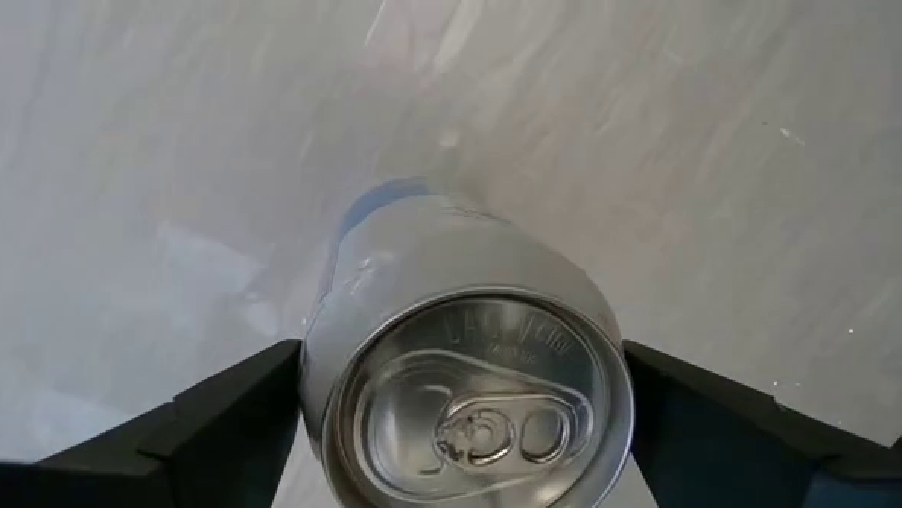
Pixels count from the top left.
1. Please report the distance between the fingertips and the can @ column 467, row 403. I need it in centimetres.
2.2 centimeters
